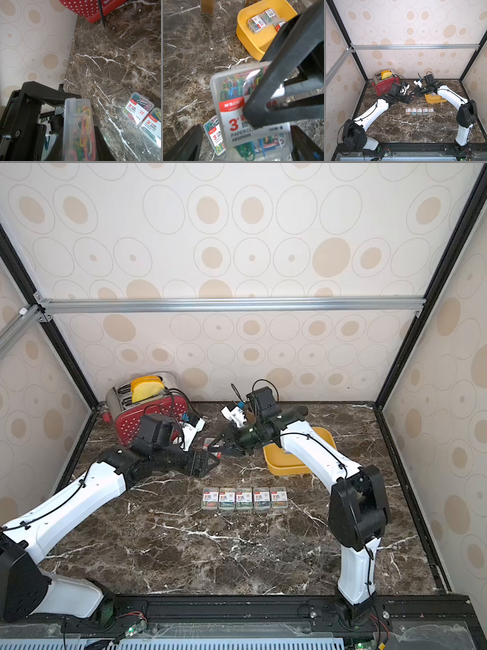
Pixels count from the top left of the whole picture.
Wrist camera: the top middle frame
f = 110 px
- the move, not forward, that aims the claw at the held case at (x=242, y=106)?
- Left 0.1 inches; up 1.2 inches.
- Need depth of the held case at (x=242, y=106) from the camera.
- 3.0 inches.
